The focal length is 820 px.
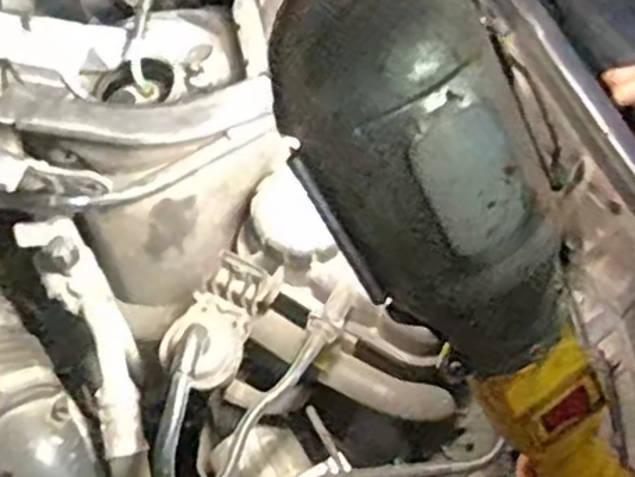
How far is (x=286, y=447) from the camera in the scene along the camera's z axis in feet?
1.957

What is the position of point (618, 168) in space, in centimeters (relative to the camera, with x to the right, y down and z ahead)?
(20.2, -4.7, 53.7)

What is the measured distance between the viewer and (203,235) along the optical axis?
0.591 metres

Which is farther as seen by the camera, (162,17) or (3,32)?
(162,17)

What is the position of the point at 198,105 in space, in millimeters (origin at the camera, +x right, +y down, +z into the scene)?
(-73, -83, 509)

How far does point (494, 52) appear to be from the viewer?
28.5cm

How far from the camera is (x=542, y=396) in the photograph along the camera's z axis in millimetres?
321

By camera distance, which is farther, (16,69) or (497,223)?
(16,69)

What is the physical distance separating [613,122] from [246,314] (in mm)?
277

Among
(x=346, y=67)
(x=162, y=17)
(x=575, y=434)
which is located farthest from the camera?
(x=162, y=17)

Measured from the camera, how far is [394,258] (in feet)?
0.950

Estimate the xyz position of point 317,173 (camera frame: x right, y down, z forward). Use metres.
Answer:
(0.000, -0.022, 0.282)

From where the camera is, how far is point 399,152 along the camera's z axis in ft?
0.857

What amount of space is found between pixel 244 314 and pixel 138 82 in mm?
201

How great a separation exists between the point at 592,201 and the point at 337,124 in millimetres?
385

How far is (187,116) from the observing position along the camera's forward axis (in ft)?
1.666

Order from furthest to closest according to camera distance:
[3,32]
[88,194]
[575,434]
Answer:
[3,32] > [88,194] > [575,434]

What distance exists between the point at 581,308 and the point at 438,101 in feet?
1.230

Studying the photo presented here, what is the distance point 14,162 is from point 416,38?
309mm

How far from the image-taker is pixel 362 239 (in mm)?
291

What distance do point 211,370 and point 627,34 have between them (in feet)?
1.334

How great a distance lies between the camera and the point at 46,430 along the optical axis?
541mm

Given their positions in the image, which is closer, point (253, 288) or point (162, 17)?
point (253, 288)
